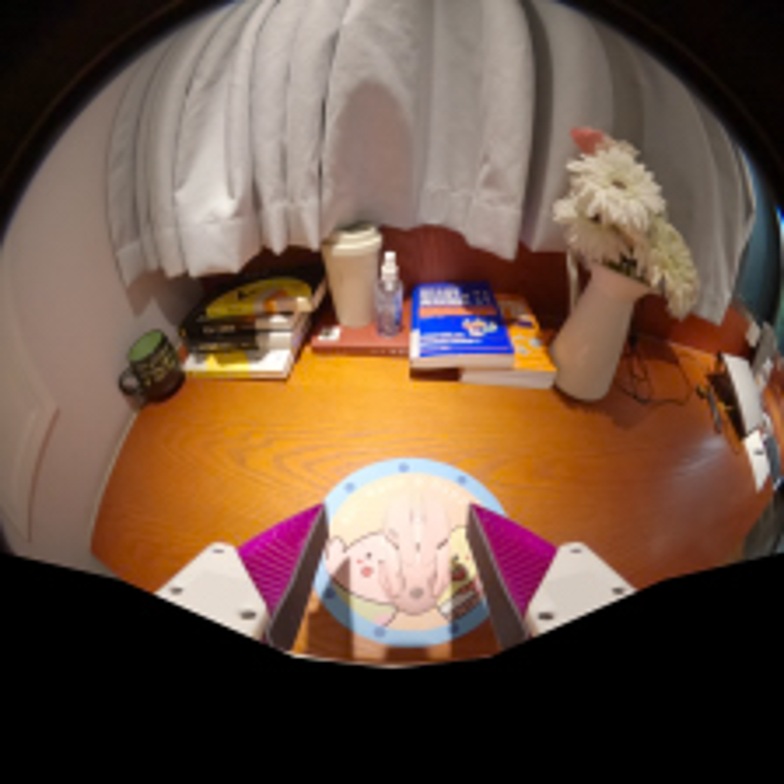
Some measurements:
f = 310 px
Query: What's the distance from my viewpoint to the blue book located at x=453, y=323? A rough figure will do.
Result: approx. 46 centimetres
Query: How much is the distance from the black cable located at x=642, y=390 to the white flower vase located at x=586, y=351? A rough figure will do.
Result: approx. 21 centimetres
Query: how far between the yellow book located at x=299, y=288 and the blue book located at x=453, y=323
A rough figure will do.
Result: approx. 25 centimetres
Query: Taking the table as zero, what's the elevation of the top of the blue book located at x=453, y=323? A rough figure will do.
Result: approx. 6 centimetres
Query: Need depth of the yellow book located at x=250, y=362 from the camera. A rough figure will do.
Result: approx. 44 centimetres
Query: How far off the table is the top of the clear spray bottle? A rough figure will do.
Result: approx. 15 centimetres
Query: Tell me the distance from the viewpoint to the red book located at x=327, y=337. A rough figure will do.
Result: approx. 48 centimetres
